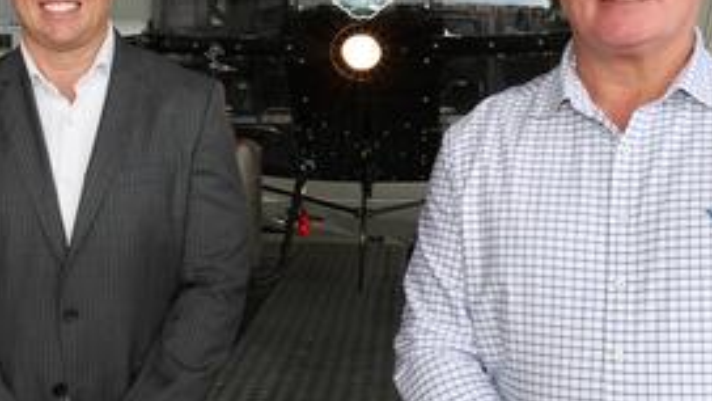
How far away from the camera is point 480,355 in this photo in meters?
1.53

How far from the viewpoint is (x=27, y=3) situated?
1537mm

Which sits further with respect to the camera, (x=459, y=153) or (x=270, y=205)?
(x=270, y=205)

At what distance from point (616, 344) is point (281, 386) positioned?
1897 mm

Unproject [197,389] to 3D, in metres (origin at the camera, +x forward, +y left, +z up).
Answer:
(1.55, 0.21, -0.25)

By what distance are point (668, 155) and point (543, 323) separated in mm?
239

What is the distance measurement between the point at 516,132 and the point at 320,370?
1987mm

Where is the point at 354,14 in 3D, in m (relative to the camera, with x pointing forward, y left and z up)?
(3.68, 0.01, 0.57)

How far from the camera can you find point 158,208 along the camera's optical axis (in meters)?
1.56

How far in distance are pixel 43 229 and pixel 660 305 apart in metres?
0.76

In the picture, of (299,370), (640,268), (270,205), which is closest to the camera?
(640,268)

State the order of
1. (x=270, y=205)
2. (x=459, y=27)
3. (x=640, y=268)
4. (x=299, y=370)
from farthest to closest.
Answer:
(x=270, y=205) → (x=459, y=27) → (x=299, y=370) → (x=640, y=268)

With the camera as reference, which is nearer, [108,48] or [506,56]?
[108,48]

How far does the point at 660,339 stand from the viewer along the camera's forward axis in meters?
1.38

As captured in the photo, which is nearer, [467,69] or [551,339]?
[551,339]

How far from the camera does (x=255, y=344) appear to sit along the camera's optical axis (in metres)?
3.71

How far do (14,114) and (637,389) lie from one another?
852mm

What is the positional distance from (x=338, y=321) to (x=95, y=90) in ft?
8.49

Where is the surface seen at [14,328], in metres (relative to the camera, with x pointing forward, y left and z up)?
(1.53, 0.45, -0.17)

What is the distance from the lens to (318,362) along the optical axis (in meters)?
3.49

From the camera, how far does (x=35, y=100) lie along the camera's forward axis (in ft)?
5.23

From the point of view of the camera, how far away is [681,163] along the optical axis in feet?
4.65

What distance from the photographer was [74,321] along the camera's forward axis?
1.53 metres
